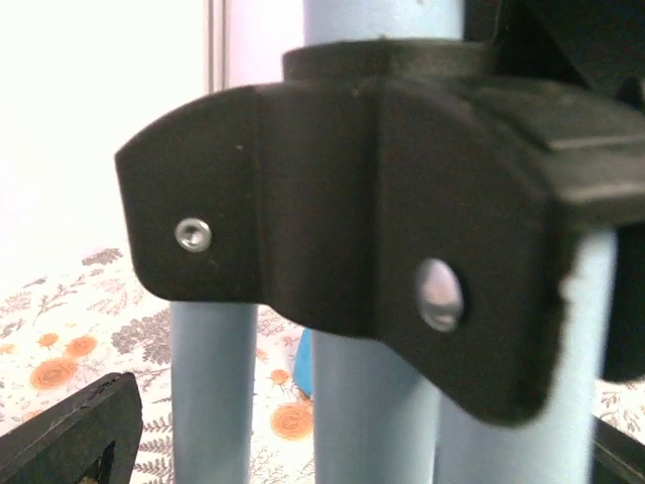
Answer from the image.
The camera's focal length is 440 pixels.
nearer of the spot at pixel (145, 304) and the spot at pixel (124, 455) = the spot at pixel (124, 455)
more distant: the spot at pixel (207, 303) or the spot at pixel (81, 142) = the spot at pixel (81, 142)
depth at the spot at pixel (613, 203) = 1.3 inches
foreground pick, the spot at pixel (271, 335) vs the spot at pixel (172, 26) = the spot at pixel (271, 335)
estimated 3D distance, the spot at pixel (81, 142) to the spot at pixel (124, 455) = 21.8 inches
